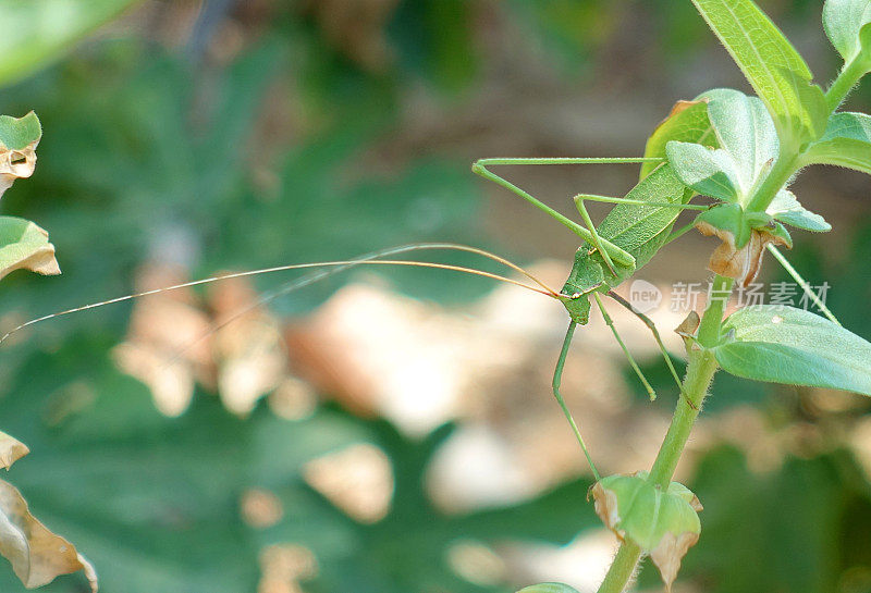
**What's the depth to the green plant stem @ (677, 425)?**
14.1 centimeters

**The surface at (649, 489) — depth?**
14.2 centimeters

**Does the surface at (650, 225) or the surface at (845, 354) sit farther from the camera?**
the surface at (650, 225)

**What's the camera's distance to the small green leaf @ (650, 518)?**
13.9 centimeters

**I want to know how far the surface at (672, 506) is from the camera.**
14.1 centimeters

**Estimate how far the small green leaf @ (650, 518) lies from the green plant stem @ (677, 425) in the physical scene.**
1.0 centimeters

